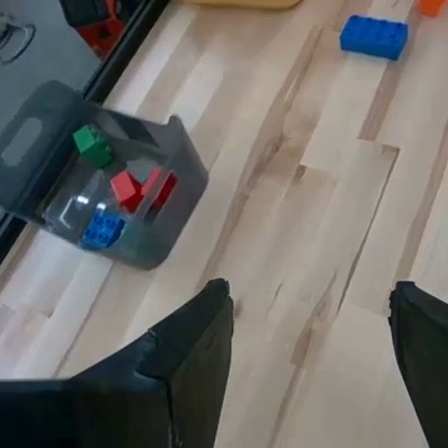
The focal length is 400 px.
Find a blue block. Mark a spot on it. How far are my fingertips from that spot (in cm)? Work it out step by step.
Where the fingertips would meet: pixel (313, 298), depth ≈ 11.0 cm
Blue block: pixel (373, 36), depth ≈ 41.3 cm
Forward = object depth − fingertip depth = 41.3 − 11.0 = 30.3 cm
Right of the fingertips ≈ 9.1 cm
Down from the fingertips ≈ -21.6 cm
Total distance = √(forward² + right² + down²) = √(30.3² + 9.1² + (-21.6)²) = 38.3 cm
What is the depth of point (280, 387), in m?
0.326
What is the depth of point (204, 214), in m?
0.404
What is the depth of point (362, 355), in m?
0.320
